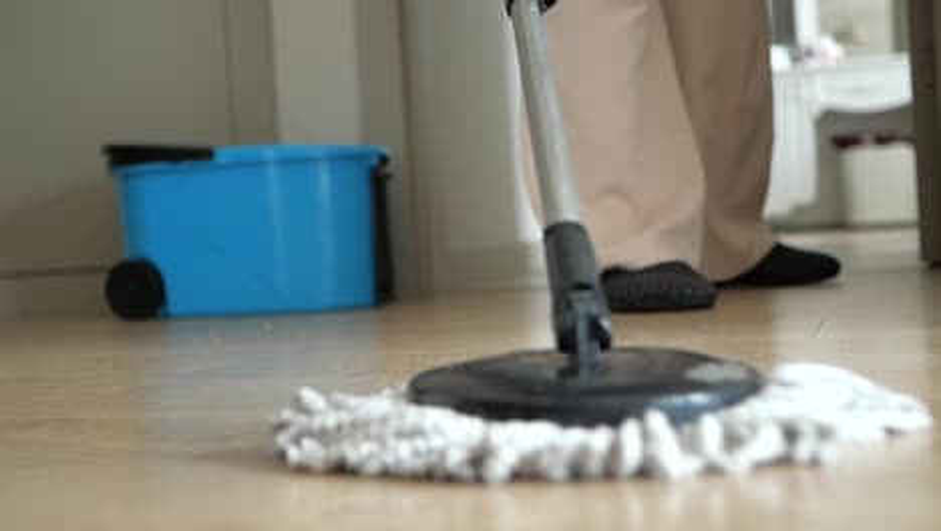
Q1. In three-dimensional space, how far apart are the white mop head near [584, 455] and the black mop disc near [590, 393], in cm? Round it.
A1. 4 centimeters

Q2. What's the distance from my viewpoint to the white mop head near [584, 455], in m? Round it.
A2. 1.03 meters

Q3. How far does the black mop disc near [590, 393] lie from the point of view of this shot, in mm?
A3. 1056 millimeters

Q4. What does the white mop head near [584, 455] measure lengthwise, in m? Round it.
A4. 0.32 meters

